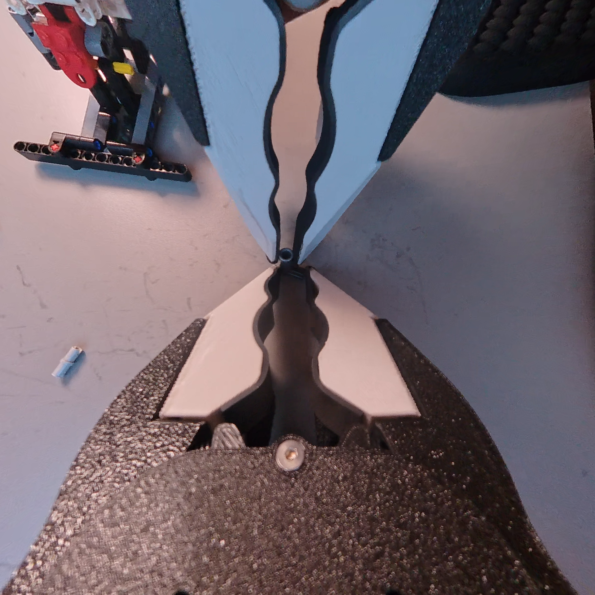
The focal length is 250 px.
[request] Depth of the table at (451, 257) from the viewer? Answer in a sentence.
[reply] The camera sees the table at (451, 257) at a depth of 0.162 m.
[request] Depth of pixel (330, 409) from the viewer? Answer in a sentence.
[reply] The camera sees pixel (330, 409) at a depth of 0.072 m.
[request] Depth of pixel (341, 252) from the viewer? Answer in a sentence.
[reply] The camera sees pixel (341, 252) at a depth of 0.159 m.
